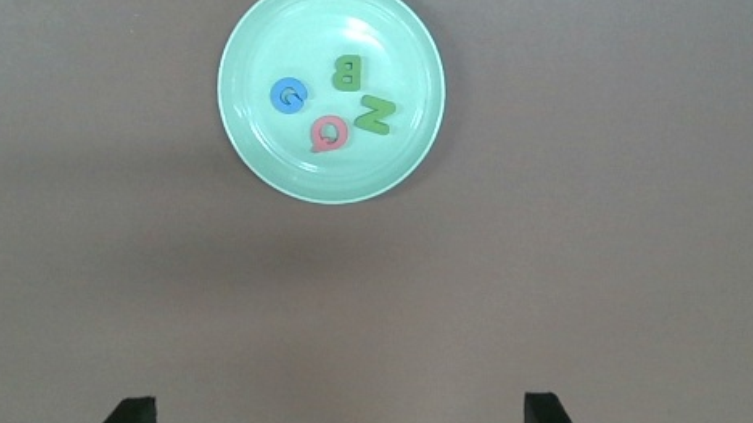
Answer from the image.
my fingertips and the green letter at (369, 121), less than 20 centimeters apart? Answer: no
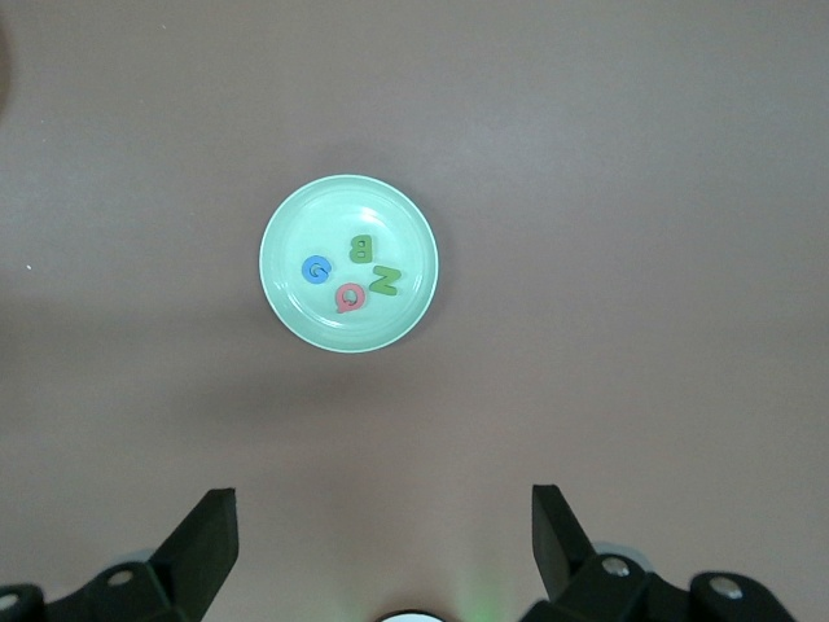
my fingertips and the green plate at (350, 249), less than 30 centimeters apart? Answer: no
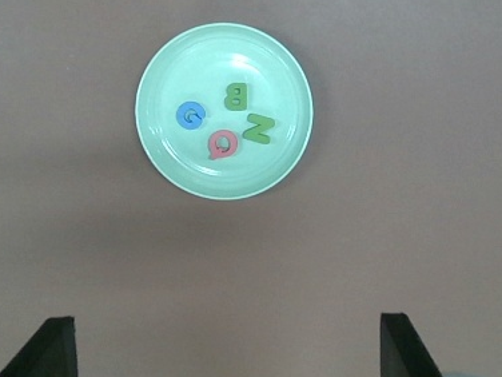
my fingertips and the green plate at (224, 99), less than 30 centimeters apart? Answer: no
